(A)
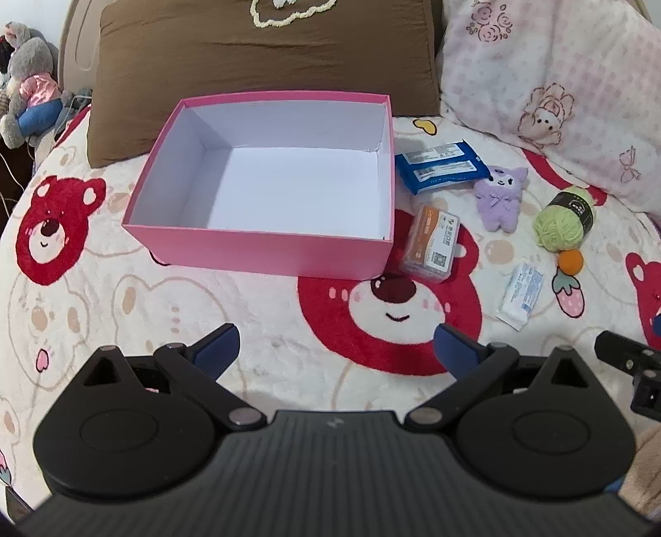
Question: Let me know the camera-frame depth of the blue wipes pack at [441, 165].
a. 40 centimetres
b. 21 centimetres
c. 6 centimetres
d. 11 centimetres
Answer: a

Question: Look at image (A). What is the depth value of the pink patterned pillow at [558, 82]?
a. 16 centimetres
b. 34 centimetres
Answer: b

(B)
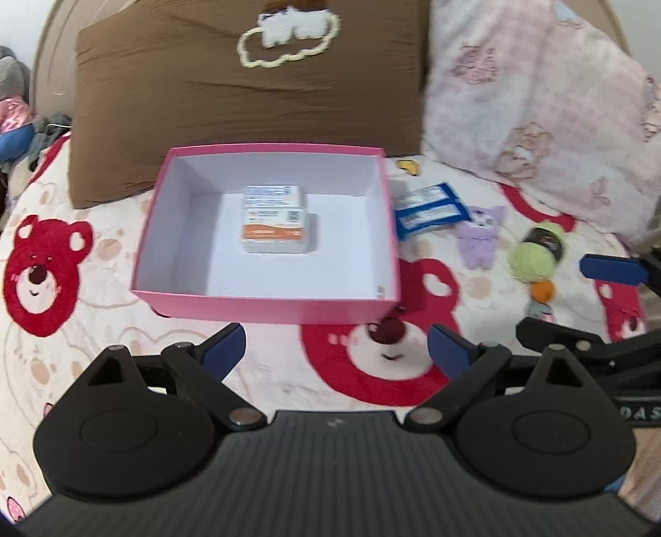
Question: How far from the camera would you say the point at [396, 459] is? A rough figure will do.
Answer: 5 centimetres

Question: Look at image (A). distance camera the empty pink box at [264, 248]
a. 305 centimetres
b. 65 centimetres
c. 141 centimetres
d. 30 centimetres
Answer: d

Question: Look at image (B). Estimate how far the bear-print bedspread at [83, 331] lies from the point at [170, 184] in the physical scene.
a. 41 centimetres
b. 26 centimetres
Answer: b

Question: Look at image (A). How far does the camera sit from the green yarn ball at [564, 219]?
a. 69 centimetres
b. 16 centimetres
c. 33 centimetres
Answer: c

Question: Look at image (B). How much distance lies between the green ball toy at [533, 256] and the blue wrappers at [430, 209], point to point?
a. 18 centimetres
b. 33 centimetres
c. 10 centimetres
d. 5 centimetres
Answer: a

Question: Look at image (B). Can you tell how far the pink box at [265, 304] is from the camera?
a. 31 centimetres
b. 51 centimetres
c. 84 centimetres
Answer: a

